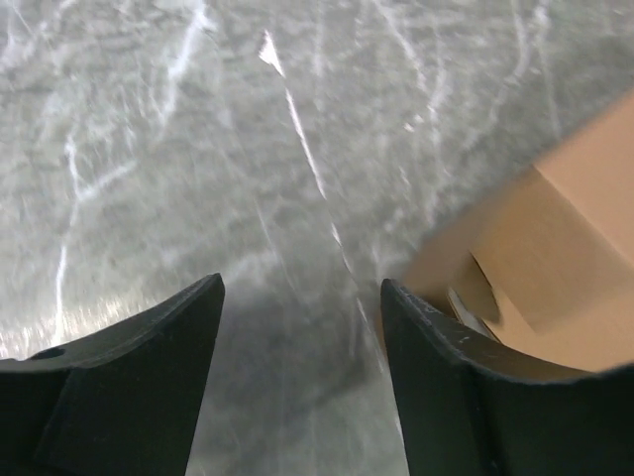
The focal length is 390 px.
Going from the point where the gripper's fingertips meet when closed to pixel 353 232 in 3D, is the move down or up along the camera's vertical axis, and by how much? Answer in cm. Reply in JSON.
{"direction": "up", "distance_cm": 2.2}

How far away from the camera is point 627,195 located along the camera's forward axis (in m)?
0.127

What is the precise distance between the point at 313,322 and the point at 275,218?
0.178 feet

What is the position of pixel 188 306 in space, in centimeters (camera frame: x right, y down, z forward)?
(-3.7, 1.9, 11.3)

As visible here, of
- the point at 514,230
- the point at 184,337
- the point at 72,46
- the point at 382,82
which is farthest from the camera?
the point at 382,82

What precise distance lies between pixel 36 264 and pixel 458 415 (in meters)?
0.165

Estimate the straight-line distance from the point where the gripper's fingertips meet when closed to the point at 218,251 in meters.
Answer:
0.052

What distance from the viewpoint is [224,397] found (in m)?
0.168

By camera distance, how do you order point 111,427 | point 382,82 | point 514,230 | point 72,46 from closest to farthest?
point 111,427
point 514,230
point 72,46
point 382,82

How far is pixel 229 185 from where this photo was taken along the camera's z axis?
189 millimetres

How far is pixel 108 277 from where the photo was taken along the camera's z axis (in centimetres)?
16.3

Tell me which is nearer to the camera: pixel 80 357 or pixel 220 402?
pixel 80 357

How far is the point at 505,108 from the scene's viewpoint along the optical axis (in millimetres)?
265

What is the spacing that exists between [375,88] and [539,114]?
13.2 centimetres

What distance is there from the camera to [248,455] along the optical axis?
0.166 m

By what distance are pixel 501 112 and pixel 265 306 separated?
8.20 inches

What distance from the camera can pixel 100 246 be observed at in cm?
16.4

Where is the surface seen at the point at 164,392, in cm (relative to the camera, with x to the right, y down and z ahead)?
(-3.7, 3.8, 9.6)

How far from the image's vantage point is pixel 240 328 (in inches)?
6.95

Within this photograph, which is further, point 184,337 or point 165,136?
point 165,136

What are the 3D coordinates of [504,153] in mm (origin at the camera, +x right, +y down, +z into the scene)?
(126, -58, 256)

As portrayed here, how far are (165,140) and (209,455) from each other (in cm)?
14.2

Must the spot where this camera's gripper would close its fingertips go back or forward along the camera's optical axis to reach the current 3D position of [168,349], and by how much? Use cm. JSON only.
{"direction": "back", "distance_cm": 5.1}

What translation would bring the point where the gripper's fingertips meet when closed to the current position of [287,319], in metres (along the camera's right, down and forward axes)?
(-0.007, 0.020, 0.035)

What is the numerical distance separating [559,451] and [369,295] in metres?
0.155

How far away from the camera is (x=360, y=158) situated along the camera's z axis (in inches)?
8.54

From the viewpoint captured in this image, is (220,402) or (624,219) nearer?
(624,219)
